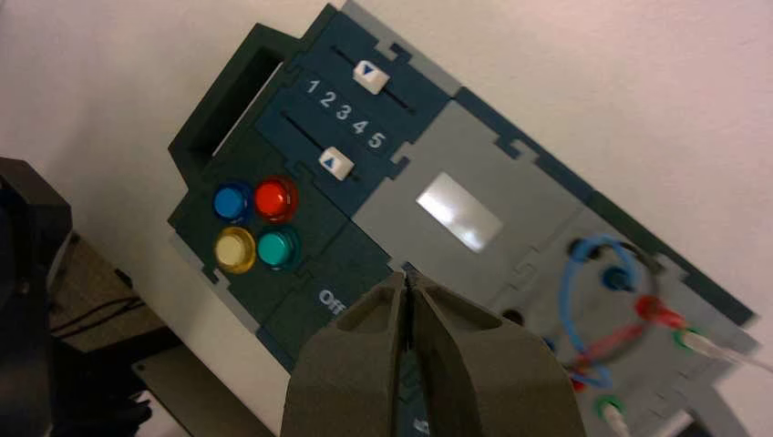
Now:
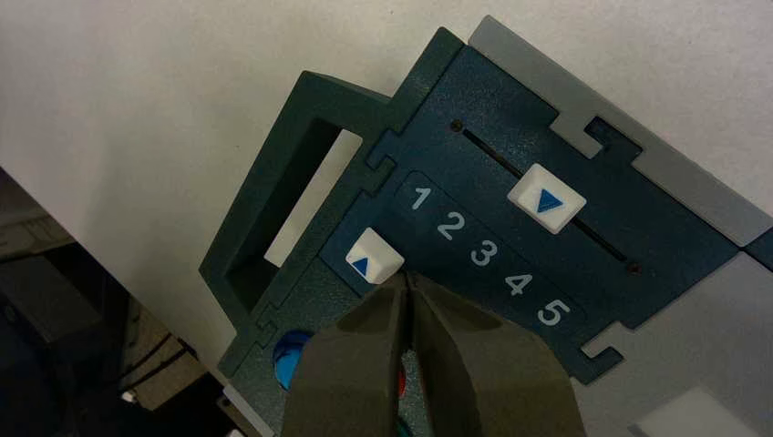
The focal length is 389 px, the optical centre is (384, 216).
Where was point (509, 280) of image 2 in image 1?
[355, 125]
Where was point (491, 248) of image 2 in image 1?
[347, 109]
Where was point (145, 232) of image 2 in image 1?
[104, 175]
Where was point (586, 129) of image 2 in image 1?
[390, 48]
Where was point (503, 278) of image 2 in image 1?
[353, 124]
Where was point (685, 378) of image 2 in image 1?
[436, 166]
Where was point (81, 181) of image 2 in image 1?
[51, 136]
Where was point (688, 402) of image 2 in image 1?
[438, 179]
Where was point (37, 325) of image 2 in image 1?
[23, 192]
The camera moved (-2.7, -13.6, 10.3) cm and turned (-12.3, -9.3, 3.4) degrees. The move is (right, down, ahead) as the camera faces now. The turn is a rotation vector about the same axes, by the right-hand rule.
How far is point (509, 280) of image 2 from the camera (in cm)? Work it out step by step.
Match in image 1: (355, 125)
Lens distortion: small
Without the rotation = (355, 125) rotated by (12.3, 9.3, -3.4) degrees = (410, 31)
Shift in y = 31 - 280 = -249 px
Pixels from centre = 31 - 216 = -185 px
Depth = (focal length · move down - pixels from centre · move ahead) / shift = (389 · (-13.6) - (-185) · 10.3) / (-249) = (-5290.4 - (-1905.5)) / (-249) = -3384.9 / (-249) = 13.6 cm
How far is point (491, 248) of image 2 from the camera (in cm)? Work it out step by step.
Match in image 1: (347, 109)
Lens distortion: small
Without the rotation = (347, 109) rotated by (12.3, 9.3, -3.4) degrees = (401, 13)
Shift in y = 13 - 248 = -235 px
Pixels from centre = 13 - 216 = -203 px
Depth = (focal length · move down - pixels from centre · move ahead) / shift = (389 · (-13.6) - (-203) · 10.3) / (-235) = (-5290.4 - (-2090.9)) / (-235) = -3199.5 / (-235) = 13.6 cm
